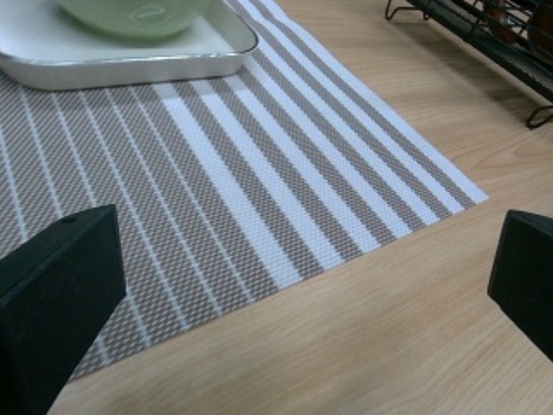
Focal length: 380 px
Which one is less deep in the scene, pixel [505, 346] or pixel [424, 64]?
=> pixel [505, 346]
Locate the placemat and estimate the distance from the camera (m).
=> [190, 182], 0.170m
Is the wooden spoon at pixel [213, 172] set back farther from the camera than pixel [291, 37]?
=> not in the image
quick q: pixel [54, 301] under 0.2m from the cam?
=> yes
